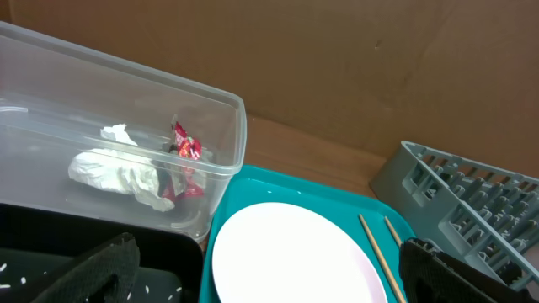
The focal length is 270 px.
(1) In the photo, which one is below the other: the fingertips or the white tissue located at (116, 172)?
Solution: the fingertips
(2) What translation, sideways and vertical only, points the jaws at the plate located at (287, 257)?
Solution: 1.9 cm right, then 16.5 cm down
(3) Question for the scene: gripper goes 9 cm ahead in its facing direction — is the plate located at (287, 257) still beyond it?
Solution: yes
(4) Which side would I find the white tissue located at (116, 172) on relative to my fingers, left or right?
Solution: left
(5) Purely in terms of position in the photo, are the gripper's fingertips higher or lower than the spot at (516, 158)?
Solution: lower
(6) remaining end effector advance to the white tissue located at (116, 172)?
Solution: 17.0 cm
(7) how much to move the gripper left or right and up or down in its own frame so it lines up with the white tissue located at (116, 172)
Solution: 15.7 cm left, then 6.9 cm down
